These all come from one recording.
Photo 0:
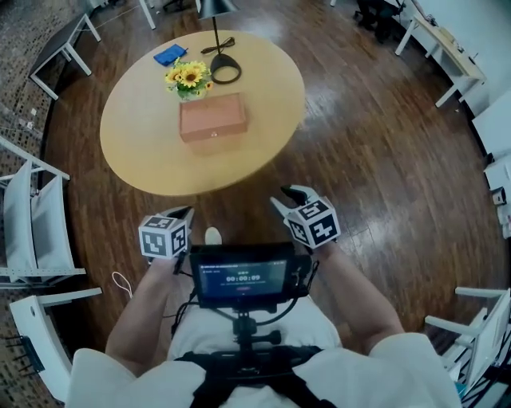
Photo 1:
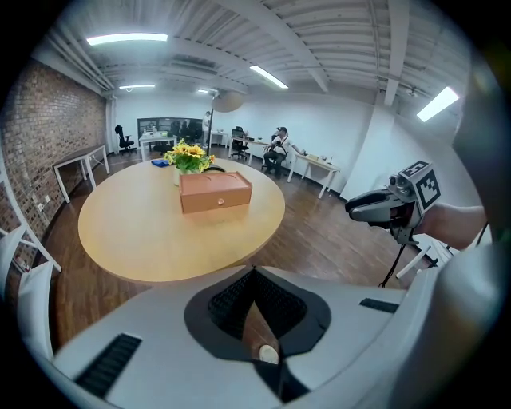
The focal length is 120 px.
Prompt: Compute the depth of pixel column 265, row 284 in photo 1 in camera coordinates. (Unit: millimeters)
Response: 81 millimeters

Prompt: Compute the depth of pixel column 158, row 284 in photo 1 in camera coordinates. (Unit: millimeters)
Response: 164 millimeters

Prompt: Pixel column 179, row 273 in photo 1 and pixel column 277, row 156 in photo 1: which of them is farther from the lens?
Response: pixel column 277, row 156 in photo 1

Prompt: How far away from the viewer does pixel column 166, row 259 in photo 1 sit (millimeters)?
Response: 216 millimeters

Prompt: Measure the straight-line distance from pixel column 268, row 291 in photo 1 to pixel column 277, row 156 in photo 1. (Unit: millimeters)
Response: 3503 millimeters

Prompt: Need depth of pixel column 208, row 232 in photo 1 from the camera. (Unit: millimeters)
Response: 322 millimeters

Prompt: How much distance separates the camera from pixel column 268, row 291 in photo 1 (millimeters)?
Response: 78 millimeters

